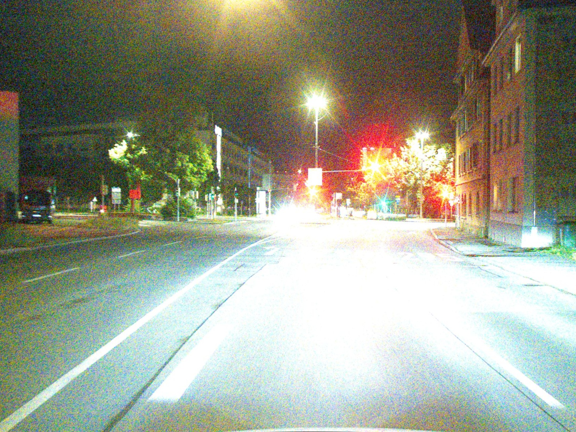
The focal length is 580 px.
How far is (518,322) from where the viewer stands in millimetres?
8350

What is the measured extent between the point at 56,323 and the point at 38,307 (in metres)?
1.28

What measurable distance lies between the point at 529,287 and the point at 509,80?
19.4m

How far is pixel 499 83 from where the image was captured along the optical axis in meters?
31.6

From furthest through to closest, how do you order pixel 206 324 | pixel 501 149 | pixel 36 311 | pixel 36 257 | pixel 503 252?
pixel 501 149
pixel 503 252
pixel 36 257
pixel 36 311
pixel 206 324

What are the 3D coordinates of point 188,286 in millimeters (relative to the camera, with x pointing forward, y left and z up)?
(11825, 2003, -1351)

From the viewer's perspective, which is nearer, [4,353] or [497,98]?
[4,353]

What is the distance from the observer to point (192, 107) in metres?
67.2

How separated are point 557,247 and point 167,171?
165 ft

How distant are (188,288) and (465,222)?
38.7 m

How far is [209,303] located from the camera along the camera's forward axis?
31.7 ft

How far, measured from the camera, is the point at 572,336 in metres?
7.33

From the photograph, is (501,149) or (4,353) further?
(501,149)

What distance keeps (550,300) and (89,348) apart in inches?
321

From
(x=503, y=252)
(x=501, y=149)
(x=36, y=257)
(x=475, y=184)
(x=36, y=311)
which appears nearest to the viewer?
(x=36, y=311)

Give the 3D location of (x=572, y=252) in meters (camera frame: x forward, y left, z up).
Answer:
(20.93, -10.44, -1.26)

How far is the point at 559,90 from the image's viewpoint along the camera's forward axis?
25.1 meters

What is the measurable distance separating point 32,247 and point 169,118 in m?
45.2

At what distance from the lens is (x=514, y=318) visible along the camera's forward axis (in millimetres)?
8779

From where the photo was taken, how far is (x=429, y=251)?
2441cm

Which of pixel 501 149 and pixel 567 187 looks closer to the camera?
pixel 567 187

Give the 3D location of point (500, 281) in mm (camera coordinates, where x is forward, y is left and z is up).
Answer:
(13434, -4966, -1466)

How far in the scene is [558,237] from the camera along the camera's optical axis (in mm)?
25162
